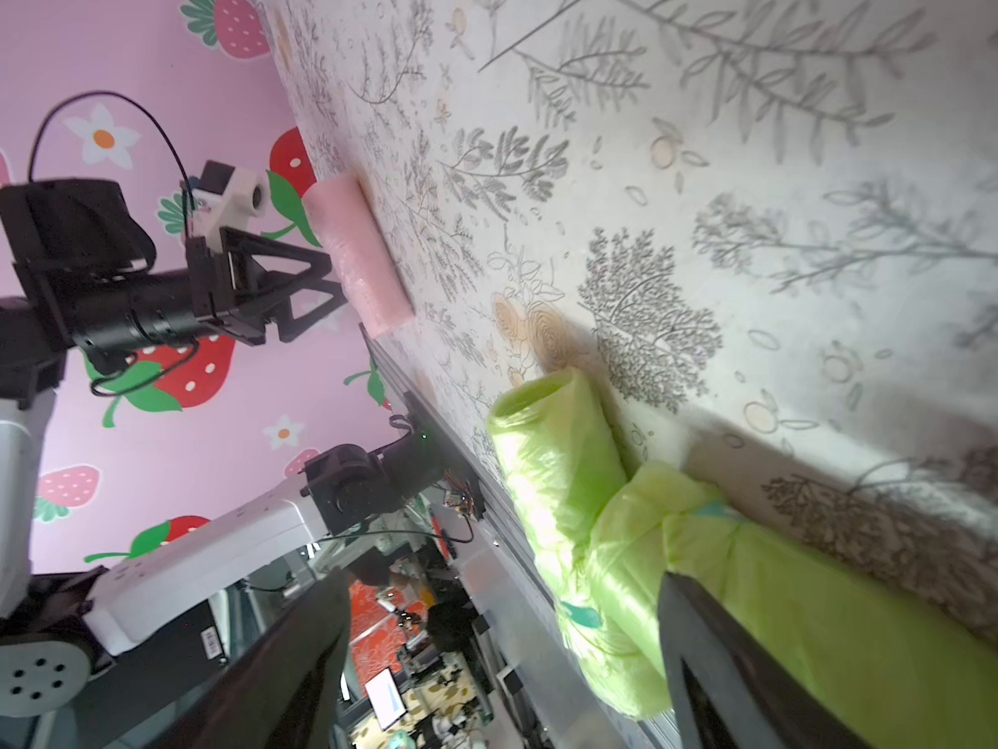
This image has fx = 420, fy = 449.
The pink roll at (334, 204) sits 0.361 m from the camera.
Aligning the claw with the pink roll at (334, 204) in the gripper's own frame takes 0.145 m left and 0.044 m up.
